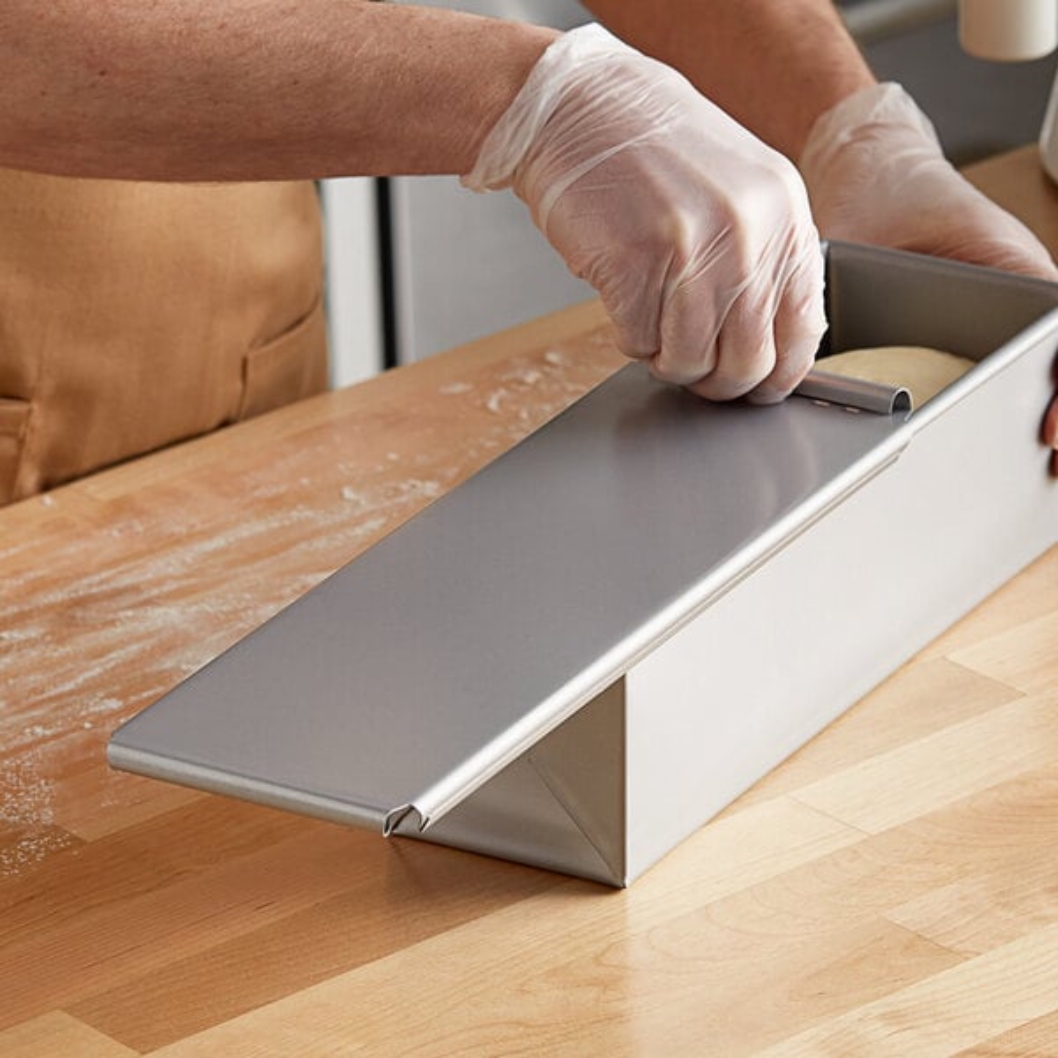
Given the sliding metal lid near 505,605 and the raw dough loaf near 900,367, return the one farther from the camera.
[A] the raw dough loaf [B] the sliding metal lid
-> A
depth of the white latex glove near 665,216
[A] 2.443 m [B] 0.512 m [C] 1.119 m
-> C
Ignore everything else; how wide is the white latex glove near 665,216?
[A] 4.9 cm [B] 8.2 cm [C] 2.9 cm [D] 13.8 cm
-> B
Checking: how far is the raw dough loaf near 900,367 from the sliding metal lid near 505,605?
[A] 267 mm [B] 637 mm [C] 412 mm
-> A
